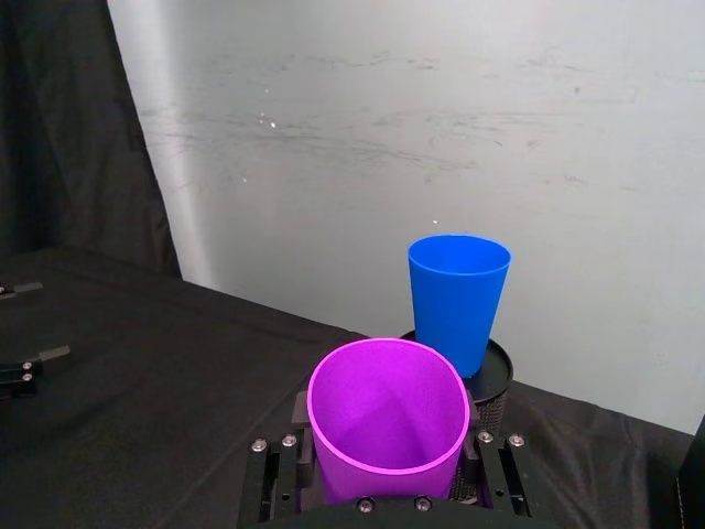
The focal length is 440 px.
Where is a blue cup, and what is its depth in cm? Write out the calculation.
Location: (452, 256)
Opposite edges: (411, 290), (495, 313)
Size in the image = √((495 − 411)² + (313 − 290)²) = 87 px
Physical size ≈ 5.3 cm
Depth = focal length × physical size ÷ size in the image = 440 × 5.3 ÷ 87 = 26.8 cm
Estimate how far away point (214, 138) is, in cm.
88.6
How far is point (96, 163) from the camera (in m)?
0.81
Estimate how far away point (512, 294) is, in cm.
70.8
